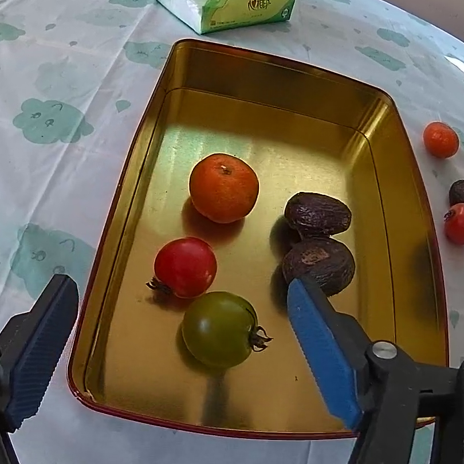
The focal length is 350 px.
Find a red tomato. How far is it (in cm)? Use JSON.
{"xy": [184, 264], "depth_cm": 16.8}
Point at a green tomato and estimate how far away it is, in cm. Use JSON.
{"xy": [221, 331], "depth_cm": 14.3}
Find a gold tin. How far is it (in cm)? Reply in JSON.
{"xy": [307, 127], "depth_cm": 27.2}
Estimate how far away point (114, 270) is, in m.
0.185
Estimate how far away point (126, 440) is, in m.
0.137
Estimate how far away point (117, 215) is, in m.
0.162
